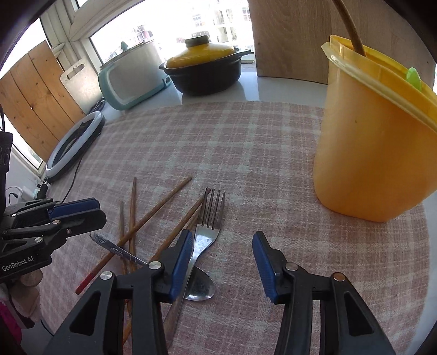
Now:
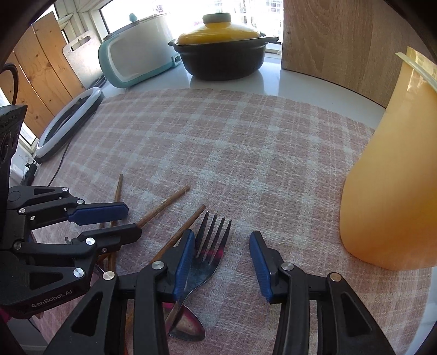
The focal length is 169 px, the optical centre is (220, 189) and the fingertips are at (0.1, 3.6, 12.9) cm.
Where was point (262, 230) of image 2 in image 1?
[251, 199]
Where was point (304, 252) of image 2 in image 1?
[287, 211]
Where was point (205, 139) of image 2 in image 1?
[199, 141]
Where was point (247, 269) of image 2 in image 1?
[243, 229]
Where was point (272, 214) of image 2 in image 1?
[257, 187]
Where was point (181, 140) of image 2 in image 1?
[181, 145]
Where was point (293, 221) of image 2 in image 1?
[274, 190]
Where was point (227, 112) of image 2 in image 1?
[214, 119]
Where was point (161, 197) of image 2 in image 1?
[170, 188]
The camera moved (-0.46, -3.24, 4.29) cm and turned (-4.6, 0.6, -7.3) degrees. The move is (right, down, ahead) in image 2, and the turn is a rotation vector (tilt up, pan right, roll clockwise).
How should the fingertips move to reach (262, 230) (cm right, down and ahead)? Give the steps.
In image 1: (251, 199)
Lens distortion: small
Without the rotation = (251, 199) rotated by (4.6, -0.6, 7.3) degrees = (248, 189)
Shift in y = 189 − 230 = -41 px
Pixels from centre = 189 − 189 = 0 px
Depth = (focal length × move down − pixels from centre × move ahead) ÷ shift = (169 × (-3.24) − 0 × 4.29) ÷ (-41) = (-547.56 − 0) ÷ (-41) = -547.56 ÷ (-41) = 13.4 cm
Right of the camera ≈ 3.6 cm
Down from the camera ≈ 3.4 cm
From the fingertips = (right, down, depth) − fingertips = (3.6, 3.4, 13.4) − (0.1, 3.6, 12.9) = (3.5, -0.2, 0.5) cm
Between the fingers? maybe
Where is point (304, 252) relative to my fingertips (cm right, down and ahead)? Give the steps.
In image 1: (287, 211)
Lens distortion: too large to triangulate
Depth by eye ≈ 11.5 cm
Right of the camera ≈ 6.7 cm
Down from the camera ≈ 5.0 cm
From the fingertips = (right, down, depth) − fingertips = (6.7, 5.0, 11.5) − (0.1, 3.6, 12.9) = (6.6, 1.4, -1.4) cm
Between the fingers? no
